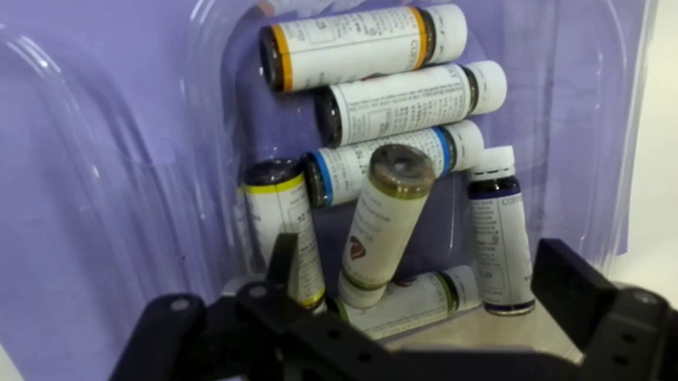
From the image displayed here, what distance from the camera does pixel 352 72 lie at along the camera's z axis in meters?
0.166

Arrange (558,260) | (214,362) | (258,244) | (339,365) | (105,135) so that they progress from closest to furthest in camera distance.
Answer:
(339,365) < (214,362) < (558,260) < (105,135) < (258,244)

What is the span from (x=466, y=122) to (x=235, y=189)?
10.5 centimetres

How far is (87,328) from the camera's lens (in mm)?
184

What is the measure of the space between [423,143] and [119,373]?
139 millimetres

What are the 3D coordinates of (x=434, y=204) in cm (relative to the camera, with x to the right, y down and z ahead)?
(4.8, 0.7, 22.2)

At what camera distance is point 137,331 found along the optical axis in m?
0.097

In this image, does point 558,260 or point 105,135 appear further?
point 105,135

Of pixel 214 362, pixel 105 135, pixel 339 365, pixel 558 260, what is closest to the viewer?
pixel 339 365

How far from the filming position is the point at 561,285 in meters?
0.141

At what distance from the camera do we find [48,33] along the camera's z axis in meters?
0.149

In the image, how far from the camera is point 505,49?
0.684 feet

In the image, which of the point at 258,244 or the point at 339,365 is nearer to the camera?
the point at 339,365

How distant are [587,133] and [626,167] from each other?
0.139 feet

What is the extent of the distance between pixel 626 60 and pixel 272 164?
19.6 centimetres

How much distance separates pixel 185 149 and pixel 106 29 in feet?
0.162

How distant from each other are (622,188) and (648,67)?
0.069 meters

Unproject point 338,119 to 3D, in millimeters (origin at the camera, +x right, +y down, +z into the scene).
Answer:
(0, -27, 168)

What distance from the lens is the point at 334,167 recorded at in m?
0.174

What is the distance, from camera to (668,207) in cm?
28.6

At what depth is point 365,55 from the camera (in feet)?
0.535

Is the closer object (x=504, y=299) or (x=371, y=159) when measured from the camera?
(x=371, y=159)

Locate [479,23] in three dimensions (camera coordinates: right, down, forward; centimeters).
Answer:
(6.3, -7.5, 20.0)
